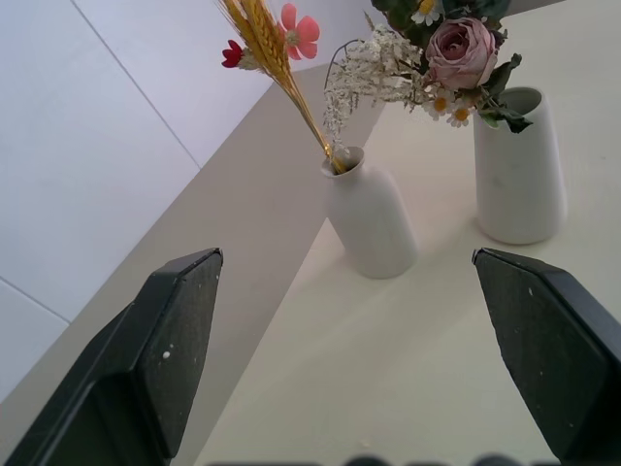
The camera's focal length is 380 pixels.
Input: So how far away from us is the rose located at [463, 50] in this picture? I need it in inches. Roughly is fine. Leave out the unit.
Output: 9
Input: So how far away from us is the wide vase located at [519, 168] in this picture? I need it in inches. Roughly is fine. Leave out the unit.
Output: 13
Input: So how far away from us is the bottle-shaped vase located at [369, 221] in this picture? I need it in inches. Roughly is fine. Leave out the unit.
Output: 15
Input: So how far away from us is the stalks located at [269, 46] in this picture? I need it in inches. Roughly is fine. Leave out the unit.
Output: 12
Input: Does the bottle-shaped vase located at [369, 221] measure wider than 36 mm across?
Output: Yes.
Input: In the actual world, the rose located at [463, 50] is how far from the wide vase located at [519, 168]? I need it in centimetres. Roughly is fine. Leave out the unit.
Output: 14
